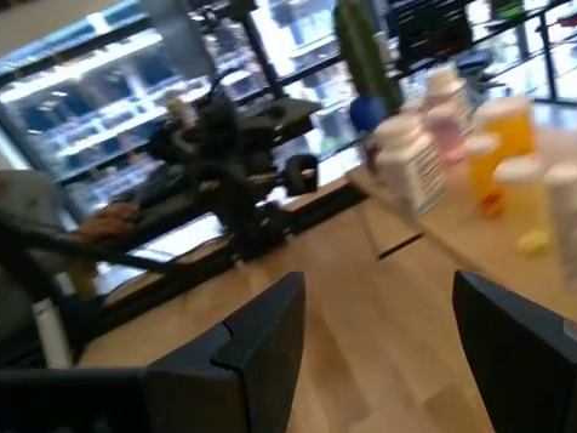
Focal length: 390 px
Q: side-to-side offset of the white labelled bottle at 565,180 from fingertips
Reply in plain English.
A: 99 mm to the right to line up with the white labelled bottle at 565,180.
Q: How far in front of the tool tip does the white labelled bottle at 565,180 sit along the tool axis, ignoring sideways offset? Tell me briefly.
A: Approximately 96 mm.
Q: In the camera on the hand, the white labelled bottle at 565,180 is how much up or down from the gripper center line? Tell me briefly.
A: That's 5 mm up, gripper frame.
